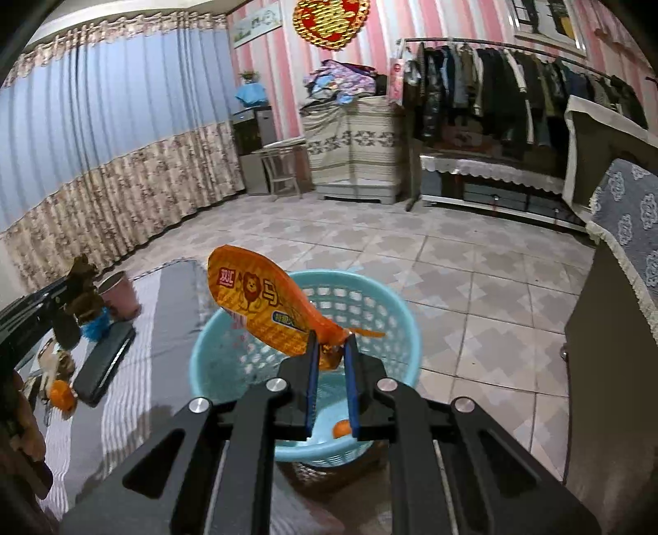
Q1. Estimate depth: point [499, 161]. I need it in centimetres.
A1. 143.5cm.

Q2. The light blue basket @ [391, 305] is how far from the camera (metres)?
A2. The depth is 0.288m.

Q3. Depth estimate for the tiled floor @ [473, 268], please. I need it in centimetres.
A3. Roughly 111.6cm.

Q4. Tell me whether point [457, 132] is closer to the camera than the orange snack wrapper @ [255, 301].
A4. No

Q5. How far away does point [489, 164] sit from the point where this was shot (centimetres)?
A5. Point [489, 164] sits about 140.0cm away.

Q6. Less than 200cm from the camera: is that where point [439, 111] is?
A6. Yes

